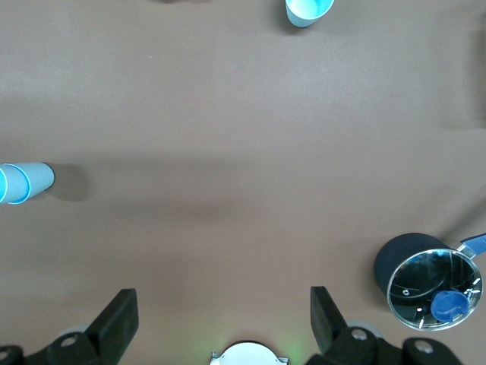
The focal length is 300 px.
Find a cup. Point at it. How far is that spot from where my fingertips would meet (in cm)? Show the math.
Where the fingertips would meet: at (225, 290), depth ≈ 16.4 cm
Cup: at (39, 175), depth ≈ 56.4 cm
Ahead = object depth − fingertip depth = 56.4 − 16.4 = 40.0 cm
Right of the fingertips ≈ -38.7 cm
Down from the fingertips ≈ -7.6 cm
Distance = √(ahead² + right² + down²) = √(40.0² + (-38.7)² + (-7.6)²) = 56.2 cm
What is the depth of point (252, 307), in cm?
66.5
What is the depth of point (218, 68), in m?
0.551
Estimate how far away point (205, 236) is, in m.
0.631
